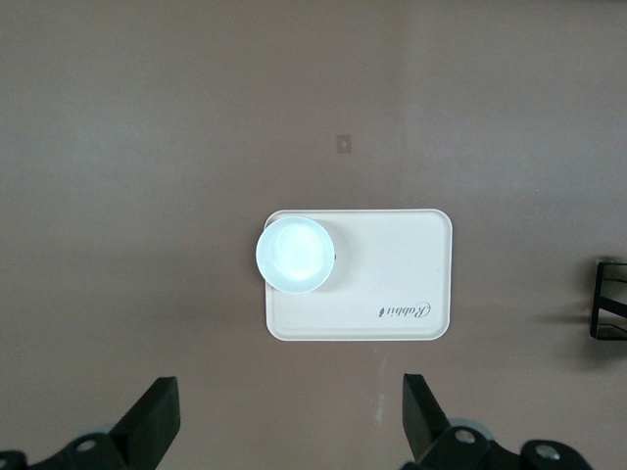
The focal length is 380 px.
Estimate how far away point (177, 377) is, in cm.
65.7
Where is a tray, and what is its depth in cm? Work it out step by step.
Pixel: (386, 291)
Opposite edges: (359, 211), (359, 340)
Apparent size = 340 - 211 = 129 px
Actual size: about 21.9 cm
Depth = focal length * actual size / apparent size = 380 * 21.9 / 129 = 64.5 cm
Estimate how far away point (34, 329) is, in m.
0.65
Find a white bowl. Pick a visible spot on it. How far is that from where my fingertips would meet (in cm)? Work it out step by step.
Where the fingertips would meet: pixel (292, 382), depth: about 16.4 cm
White bowl: pixel (295, 245), depth: about 61.1 cm
Ahead = object depth - fingertip depth = 61.1 - 16.4 = 44.7 cm
Right of the fingertips: about -2.4 cm
Down from the fingertips: about -5.3 cm
Distance = sqrt(ahead^2 + right^2 + down^2) = sqrt(44.7^2 + (-2.4)^2 + (-5.3)^2) = 45.1 cm
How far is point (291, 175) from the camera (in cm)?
61.8
